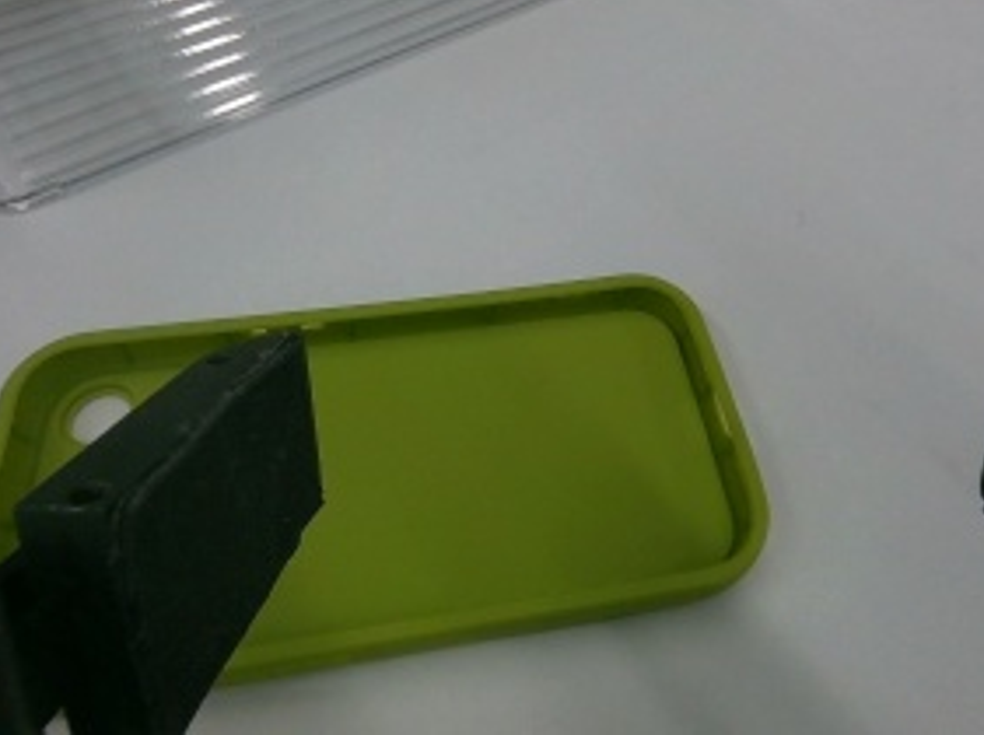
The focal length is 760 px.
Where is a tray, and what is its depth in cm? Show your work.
Pixel: (544, 498)
Edge pixels: (343, 310), (379, 651)
Apparent size = sqrt((379 - 343)^2 + (651 - 310)^2) = 343 px
Real size ≈ 7.6 cm
Depth = focal length * real size / apparent size = 760 * 7.6 / 343 = 16.8 cm
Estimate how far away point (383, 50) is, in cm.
24.6
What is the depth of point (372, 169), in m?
0.217
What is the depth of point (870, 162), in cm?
23.4
